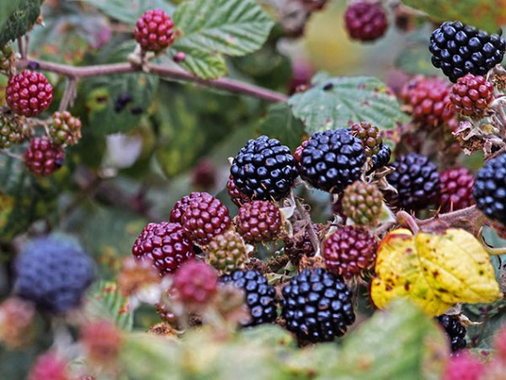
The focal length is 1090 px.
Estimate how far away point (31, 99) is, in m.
0.328
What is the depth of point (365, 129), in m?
0.303
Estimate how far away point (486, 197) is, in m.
0.264
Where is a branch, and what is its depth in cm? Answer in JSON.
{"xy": [153, 69], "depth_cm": 38.2}
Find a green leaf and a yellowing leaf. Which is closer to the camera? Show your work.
Green leaf: at (347, 104), depth ≈ 37.5 cm
Yellowing leaf: at (433, 269), depth ≈ 27.1 cm
Comparison: 27.1 < 37.5
Closer: yellowing leaf
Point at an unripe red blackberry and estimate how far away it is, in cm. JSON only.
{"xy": [163, 247], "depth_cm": 29.6}
